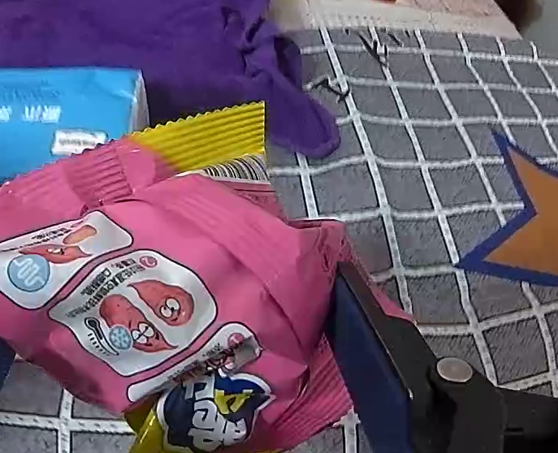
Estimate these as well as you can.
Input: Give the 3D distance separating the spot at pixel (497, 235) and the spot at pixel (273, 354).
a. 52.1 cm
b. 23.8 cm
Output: b.
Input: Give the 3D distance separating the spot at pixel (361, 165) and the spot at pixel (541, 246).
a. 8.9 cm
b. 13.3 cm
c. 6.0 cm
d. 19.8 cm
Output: b.
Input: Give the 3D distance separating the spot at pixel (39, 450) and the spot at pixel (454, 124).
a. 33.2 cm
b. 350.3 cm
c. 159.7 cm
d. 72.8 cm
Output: a.
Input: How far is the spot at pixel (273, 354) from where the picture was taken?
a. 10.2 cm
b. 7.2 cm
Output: a.
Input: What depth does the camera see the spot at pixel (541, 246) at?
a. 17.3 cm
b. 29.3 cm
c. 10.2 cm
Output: b.
